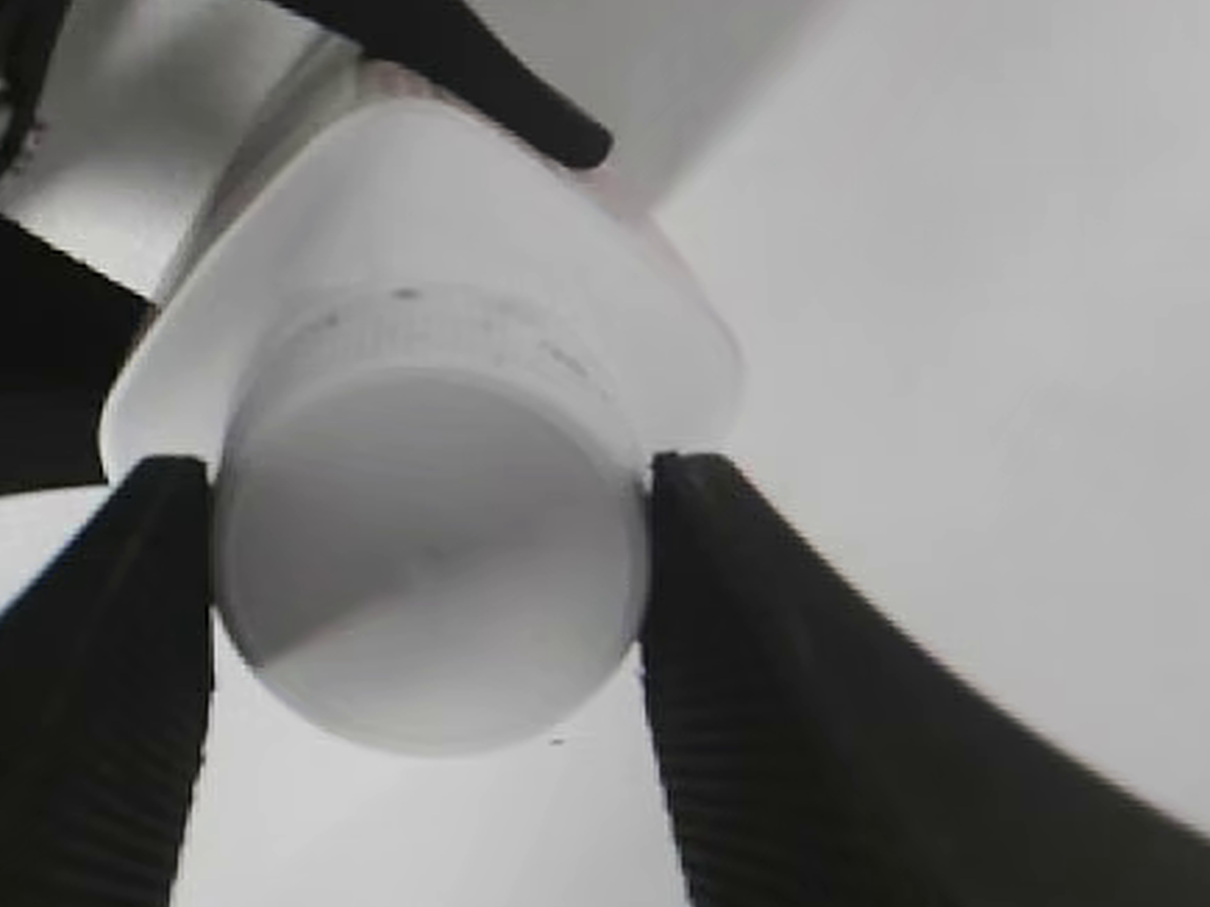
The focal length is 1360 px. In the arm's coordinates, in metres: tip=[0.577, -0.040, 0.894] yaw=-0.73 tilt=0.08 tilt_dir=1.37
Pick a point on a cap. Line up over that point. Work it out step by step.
Cap: at (426, 588)
Going straight down, the gripper lands at: (435, 558)
Gap right in the image ≈ 0.000 m
Gap up in the image ≈ 0.003 m
Image right, in the arm's axes = (cos(yaw), sin(yaw)) = (cos(-0.73), sin(-0.73)) = (0.745, -0.667)
Image up, in the arm's axes = (-sin(yaw), cos(yaw)) = (0.667, 0.745)
Move = gap right × image right + gap up × image up = 0.000 × (0.745, -0.667) + 0.003 × (0.667, 0.745) = (0.002, 0.002) m
Goal = tip + move = (0.577, -0.040) + (0.002, 0.002) = (0.579, -0.038) m
Length of the move = √(0.002² + 0.002²) = 0.003 m
Lined up already (within 0.02 m)? 0.003 < 0.02, so yes
